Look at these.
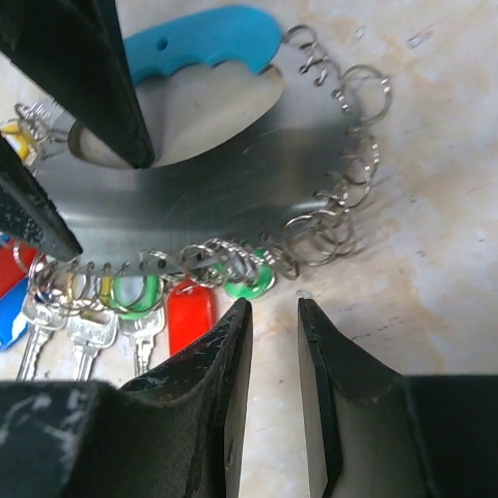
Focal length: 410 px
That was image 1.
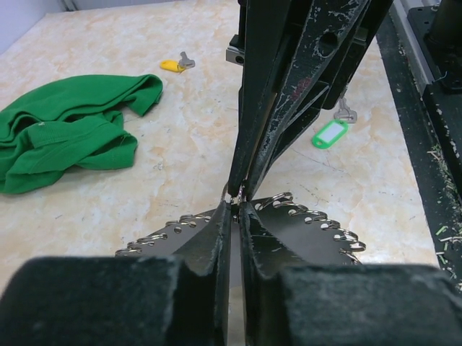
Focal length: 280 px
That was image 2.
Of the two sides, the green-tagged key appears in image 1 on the left.
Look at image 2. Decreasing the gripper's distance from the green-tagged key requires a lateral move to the right.
